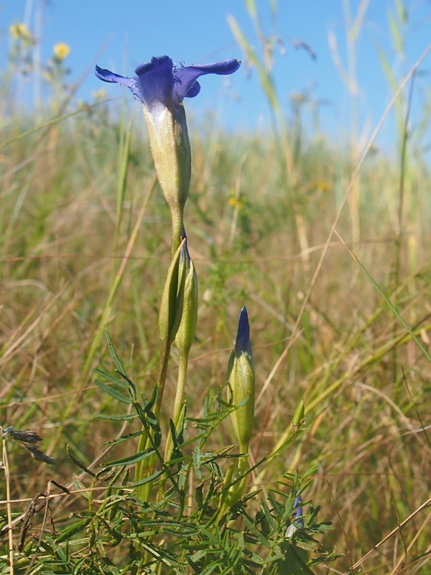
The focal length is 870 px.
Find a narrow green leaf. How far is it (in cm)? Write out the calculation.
Position in the image: (131, 458)
Edge pixels: (103, 466), (154, 451)
Size in the image = sqrt((154 - 103)**2 + (466 - 451)**2) = 53 px
Actual size ~ 1.4 cm
Depth = focal length * actual size / size in the image = 870 * 1.4 / 53 = 23.0 cm
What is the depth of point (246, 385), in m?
0.24
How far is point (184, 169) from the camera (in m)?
0.25
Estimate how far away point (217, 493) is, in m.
0.24
